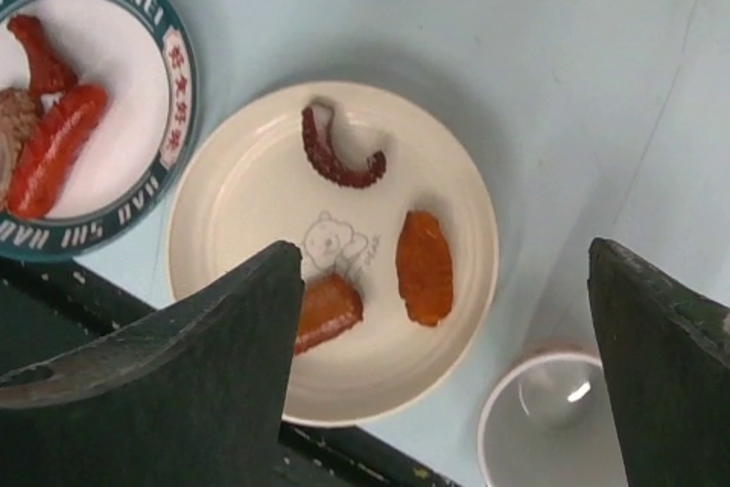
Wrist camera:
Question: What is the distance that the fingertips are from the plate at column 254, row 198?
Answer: Something like 0.288 m.

